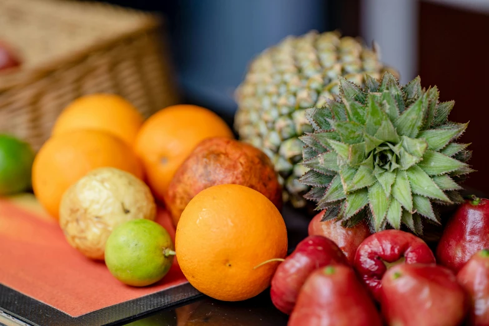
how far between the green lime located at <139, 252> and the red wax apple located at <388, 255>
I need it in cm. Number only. 17
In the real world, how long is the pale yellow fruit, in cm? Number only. 7
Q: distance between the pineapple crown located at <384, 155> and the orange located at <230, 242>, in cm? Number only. 11
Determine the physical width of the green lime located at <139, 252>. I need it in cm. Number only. 5
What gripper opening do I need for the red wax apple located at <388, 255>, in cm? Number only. 4
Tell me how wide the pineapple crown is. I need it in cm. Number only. 11
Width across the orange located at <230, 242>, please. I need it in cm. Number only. 7
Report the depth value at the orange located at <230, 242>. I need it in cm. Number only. 52
